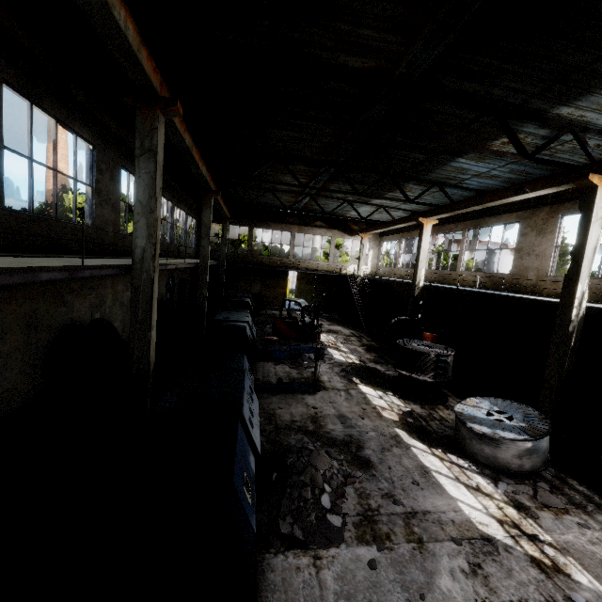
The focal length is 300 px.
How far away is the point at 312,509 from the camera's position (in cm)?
544

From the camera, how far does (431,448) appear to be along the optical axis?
26.0ft

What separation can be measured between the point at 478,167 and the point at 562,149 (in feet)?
10.1

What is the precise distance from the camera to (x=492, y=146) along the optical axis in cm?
1144

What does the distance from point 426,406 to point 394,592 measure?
6904 millimetres

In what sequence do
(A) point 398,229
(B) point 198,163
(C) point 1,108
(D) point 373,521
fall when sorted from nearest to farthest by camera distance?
(D) point 373,521
(C) point 1,108
(B) point 198,163
(A) point 398,229

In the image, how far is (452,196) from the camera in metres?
18.5

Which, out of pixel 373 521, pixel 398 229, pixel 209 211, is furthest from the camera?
pixel 398 229

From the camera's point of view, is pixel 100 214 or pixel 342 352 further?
pixel 342 352

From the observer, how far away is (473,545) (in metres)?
5.12

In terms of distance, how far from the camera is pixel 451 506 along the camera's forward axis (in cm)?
594

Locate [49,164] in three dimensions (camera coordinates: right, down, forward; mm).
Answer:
(-56896, -30947, 68062)

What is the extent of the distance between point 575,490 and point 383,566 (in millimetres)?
5405

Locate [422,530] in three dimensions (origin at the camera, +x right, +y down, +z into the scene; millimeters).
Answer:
(2147, 4053, 5305)

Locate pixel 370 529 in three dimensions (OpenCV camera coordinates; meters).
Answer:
(1.20, 3.97, 5.23)

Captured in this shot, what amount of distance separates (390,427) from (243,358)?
4.73m

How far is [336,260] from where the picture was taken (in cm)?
5306

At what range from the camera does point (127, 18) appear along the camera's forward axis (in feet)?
16.0

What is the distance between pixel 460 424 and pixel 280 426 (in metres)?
4.75

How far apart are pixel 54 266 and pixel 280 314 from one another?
13.9m

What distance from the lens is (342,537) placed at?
16.4 ft

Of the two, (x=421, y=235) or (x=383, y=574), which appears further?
(x=421, y=235)

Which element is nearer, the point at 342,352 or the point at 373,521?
the point at 373,521
